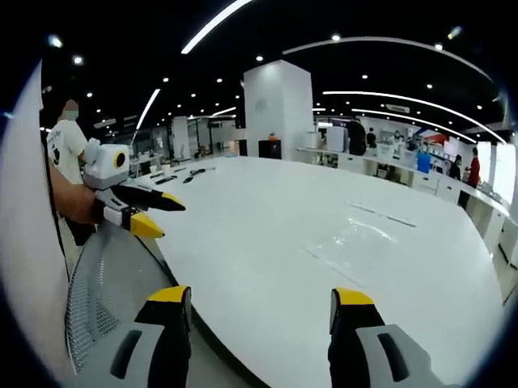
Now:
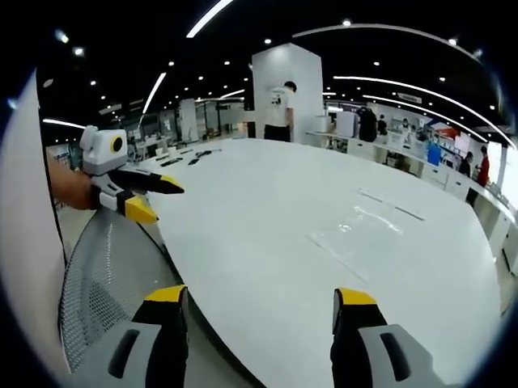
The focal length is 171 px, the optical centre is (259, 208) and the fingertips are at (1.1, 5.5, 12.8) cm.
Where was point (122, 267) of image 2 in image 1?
[125, 281]
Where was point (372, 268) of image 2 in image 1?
[368, 274]
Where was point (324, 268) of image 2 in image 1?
[321, 277]
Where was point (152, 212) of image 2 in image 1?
[158, 228]
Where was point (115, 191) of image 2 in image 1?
[119, 206]
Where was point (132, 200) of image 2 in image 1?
[137, 215]
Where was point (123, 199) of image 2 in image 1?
[128, 214]
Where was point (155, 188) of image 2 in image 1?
[157, 205]
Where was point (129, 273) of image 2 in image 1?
[133, 286]
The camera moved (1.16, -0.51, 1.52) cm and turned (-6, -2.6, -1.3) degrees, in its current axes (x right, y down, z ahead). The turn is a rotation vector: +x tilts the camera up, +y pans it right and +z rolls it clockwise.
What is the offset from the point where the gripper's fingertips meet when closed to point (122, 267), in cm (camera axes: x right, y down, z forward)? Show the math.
Same point in image 1: (125, 281)
Lens distortion: too large to triangulate
Depth by eye ≈ 17.2 cm
Right of the camera ≈ -19.3 cm
Down from the camera ≈ 8.4 cm
From the fingertips = (right, down, depth) - fingertips = (-19.3, 8.4, 17.2) - (1.1, 5.5, 12.8) = (-20.4, 2.9, 4.4) cm
Between the fingers? no
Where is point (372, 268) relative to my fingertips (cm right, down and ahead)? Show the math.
Same point in image 1: (368, 274)
Lens distortion: too large to triangulate
Depth by eye ≈ 25.1 cm
Right of the camera ≈ 20.8 cm
Down from the camera ≈ 11.1 cm
From the fingertips = (right, down, depth) - fingertips = (20.8, 11.1, 25.1) - (1.1, 5.5, 12.8) = (19.7, 5.6, 12.3) cm
Between the fingers? no
